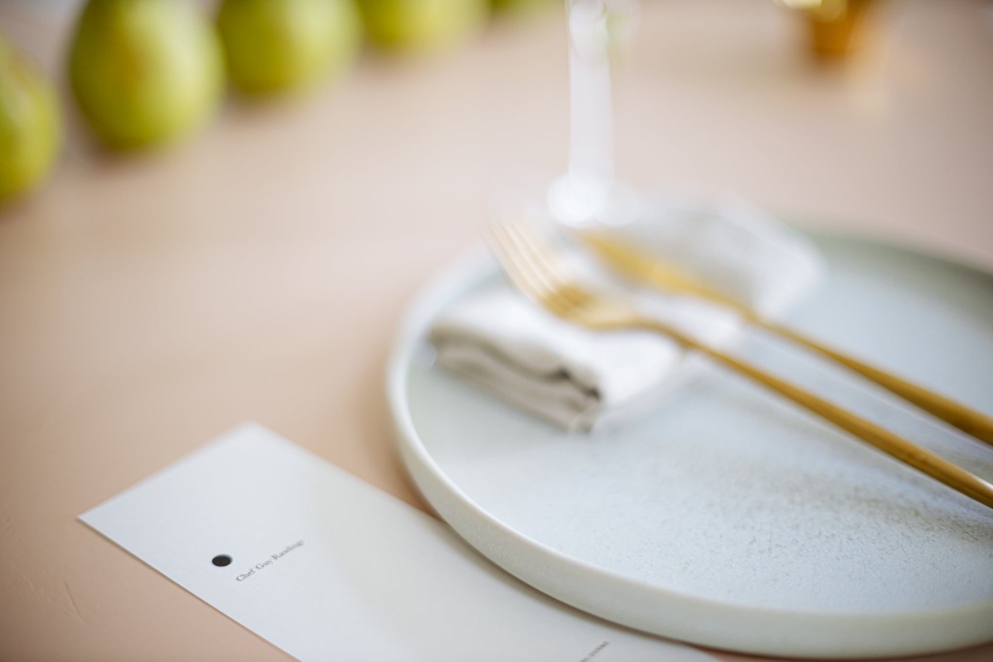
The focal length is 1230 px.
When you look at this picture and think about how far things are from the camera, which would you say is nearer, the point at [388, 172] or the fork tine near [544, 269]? The fork tine near [544, 269] sits closer.
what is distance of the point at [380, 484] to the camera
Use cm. The camera is 45.1cm from the point at [380, 484].
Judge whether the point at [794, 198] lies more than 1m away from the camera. no
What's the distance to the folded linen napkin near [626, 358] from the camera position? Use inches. That's 18.3in.
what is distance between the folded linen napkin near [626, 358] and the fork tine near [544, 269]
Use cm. Roughly 7.7cm.
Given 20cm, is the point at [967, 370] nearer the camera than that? no
